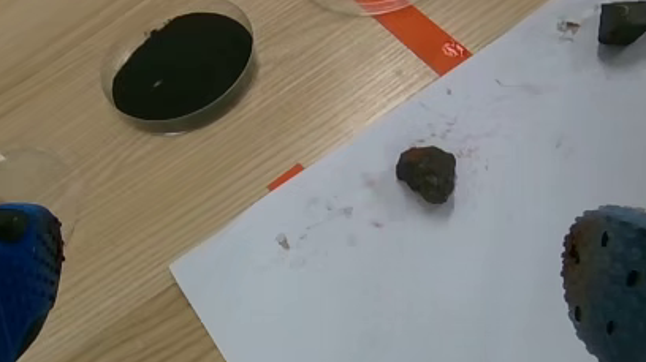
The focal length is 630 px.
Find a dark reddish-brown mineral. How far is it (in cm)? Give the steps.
Location: (426, 169)
Edge pixels: (396, 174), (455, 174)
Size in pixels = 455 - 396 = 59 px
Physical size ≈ 2.6 cm
Distance from the camera = focal length * physical size / size in pixels = 630 * 2.6 / 59 = 27.8 cm
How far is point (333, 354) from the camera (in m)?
0.260
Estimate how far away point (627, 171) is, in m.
0.264
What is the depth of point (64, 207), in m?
0.328
